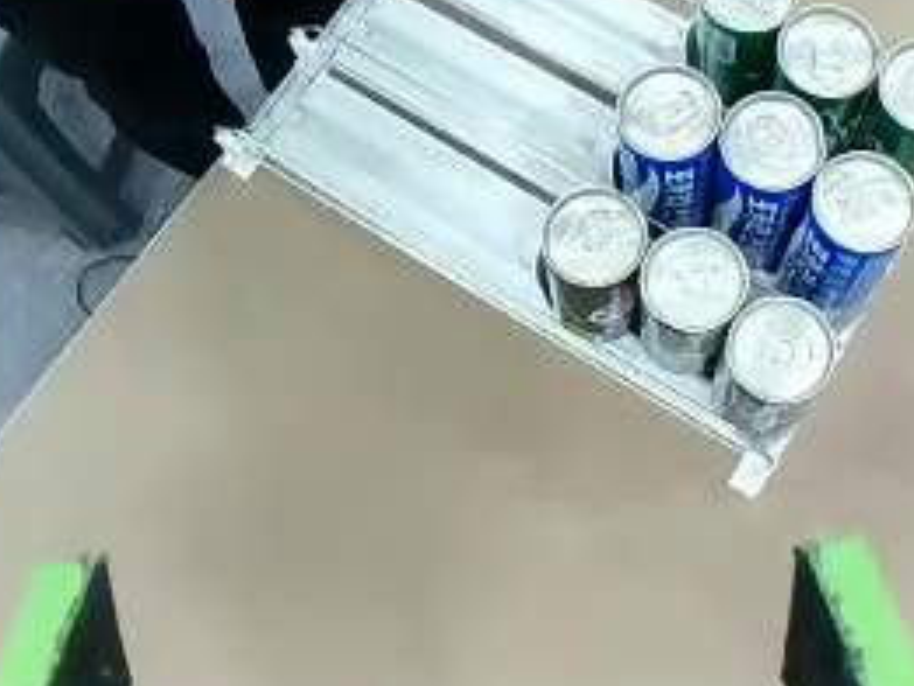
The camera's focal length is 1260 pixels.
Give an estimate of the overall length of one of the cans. 3.1 inches
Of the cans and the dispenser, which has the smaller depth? The cans
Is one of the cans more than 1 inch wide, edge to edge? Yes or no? Yes
